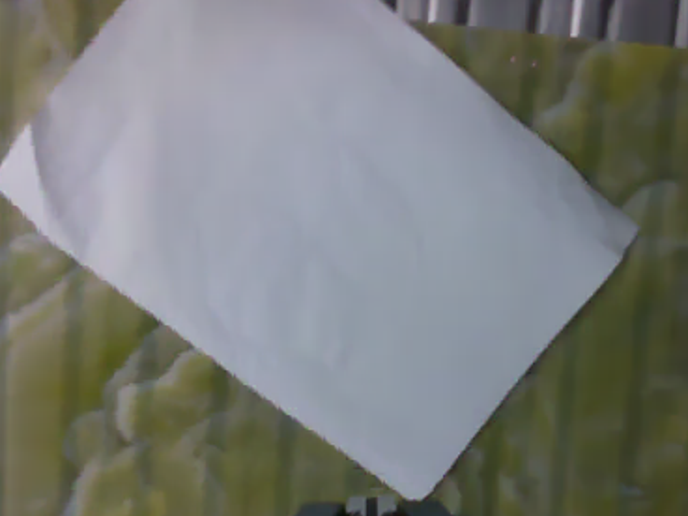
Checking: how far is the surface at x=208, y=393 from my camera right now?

approx. 47.5 cm

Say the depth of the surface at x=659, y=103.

approx. 46.4 cm

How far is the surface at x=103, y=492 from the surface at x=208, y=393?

approx. 8.1 cm

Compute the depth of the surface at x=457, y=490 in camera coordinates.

approx. 48.1 cm

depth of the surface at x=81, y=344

approx. 47.2 cm

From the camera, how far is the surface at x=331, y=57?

approx. 45.9 cm

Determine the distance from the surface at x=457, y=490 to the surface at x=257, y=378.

approx. 13.2 cm

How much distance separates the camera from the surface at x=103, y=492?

approx. 47.9 cm

